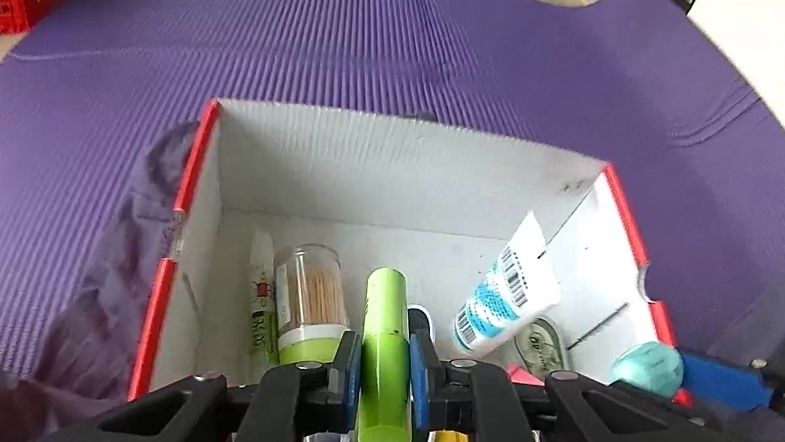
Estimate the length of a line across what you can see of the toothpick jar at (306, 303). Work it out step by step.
Physical span ≈ 4.3 cm
Opposite edges: (276, 305), (344, 301)
Apparent span = sqrt((344 - 276)^2 + (305 - 301)^2) = 68 px
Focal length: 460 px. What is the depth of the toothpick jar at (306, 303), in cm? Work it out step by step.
Distance from the camera = focal length * physical span / apparent span = 460 * 4.3 / 68 = 29.1 cm
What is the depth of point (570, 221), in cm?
36.3
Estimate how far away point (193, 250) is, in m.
0.249
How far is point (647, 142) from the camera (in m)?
0.600
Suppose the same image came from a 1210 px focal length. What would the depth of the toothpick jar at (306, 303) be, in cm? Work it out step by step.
Distance from the camera = focal length * physical span / apparent span = 1210 * 4.3 / 68 = 76.5 cm
